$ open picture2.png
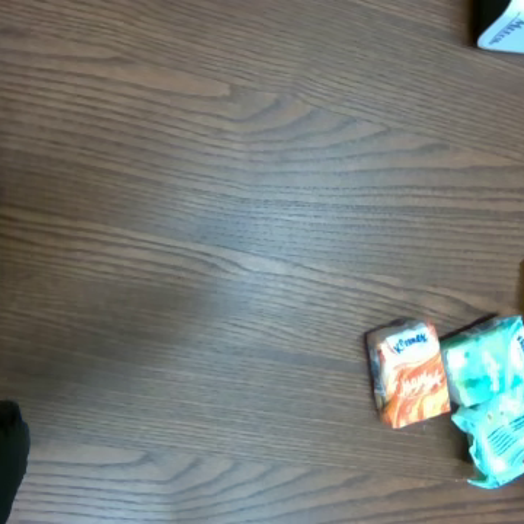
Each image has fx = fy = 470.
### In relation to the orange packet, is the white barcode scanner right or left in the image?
Right

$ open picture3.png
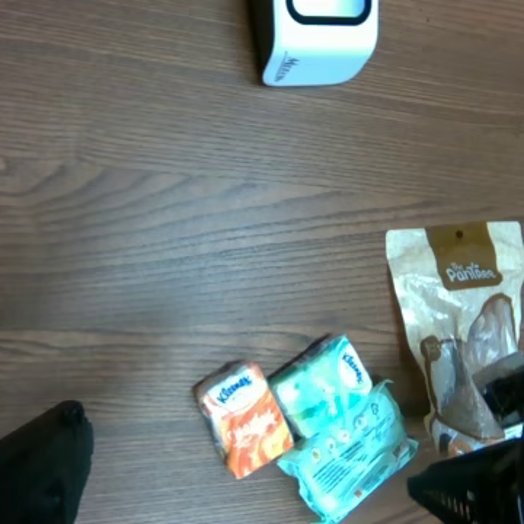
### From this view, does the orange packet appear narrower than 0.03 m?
No

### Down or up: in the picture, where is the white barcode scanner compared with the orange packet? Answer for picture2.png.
Up

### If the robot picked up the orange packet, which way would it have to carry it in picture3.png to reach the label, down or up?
Up

